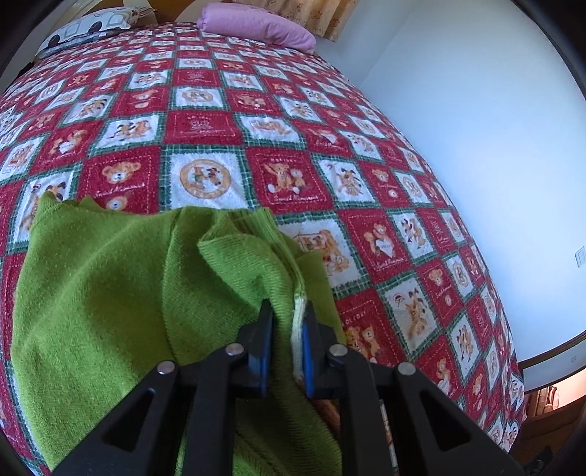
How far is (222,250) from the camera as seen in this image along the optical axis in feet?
0.413

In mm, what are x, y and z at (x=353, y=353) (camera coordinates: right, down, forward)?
(25, 39, 75)

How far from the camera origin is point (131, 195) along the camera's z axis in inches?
6.33

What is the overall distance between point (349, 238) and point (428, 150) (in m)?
1.349

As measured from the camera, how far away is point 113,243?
0.381 ft

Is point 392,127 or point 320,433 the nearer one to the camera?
point 320,433

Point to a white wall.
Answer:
[476, 128]

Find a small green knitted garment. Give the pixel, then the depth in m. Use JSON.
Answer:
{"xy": [109, 293], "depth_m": 0.104}

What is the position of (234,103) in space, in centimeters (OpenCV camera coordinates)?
(-7.9, -22.6, 28.7)

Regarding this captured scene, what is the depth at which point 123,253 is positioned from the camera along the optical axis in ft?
0.379

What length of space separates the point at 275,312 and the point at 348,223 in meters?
0.171

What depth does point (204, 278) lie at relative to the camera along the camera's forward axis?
0.130 metres

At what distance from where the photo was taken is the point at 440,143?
3.311ft

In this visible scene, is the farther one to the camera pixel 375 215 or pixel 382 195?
pixel 382 195

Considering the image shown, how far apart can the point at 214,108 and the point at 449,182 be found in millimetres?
1291

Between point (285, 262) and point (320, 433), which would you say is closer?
point (320, 433)

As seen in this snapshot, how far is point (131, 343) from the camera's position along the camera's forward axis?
0.100 metres

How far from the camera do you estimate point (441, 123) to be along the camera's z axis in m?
0.973

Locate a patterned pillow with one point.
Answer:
(87,26)

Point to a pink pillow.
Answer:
(256, 26)

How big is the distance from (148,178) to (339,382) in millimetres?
214
